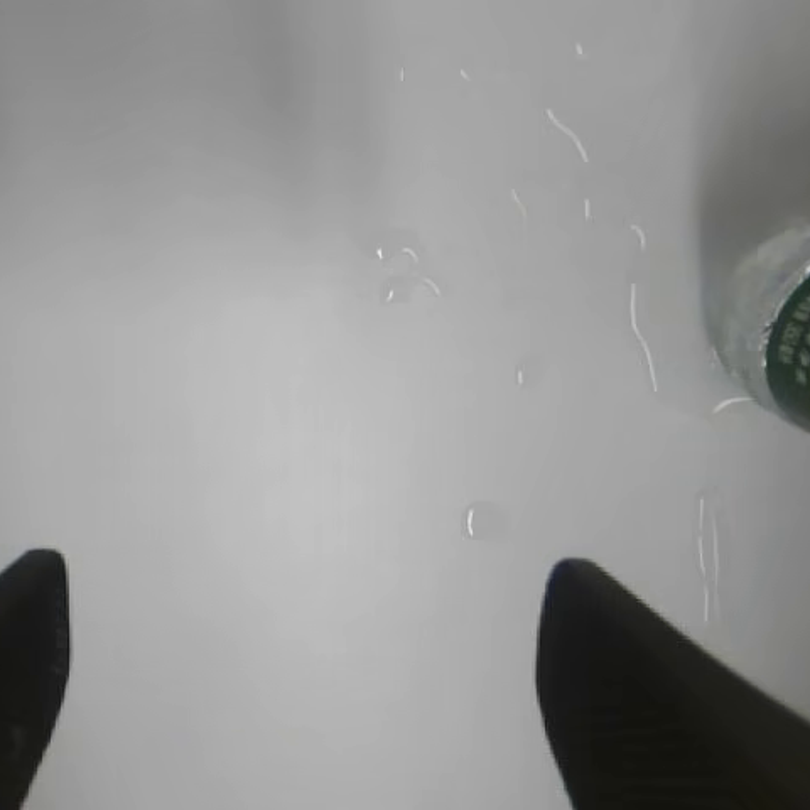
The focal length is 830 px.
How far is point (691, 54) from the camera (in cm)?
22.2
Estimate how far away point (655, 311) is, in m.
0.242
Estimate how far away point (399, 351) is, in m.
0.248
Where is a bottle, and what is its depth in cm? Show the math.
Location: (777, 313)
Edges: (775, 237), (775, 412)
Apparent size = 412 - 237 = 175 px
Physical size: about 4.9 cm
Depth = focal length * physical size / apparent size = 830 * 4.9 / 175 = 23.2 cm
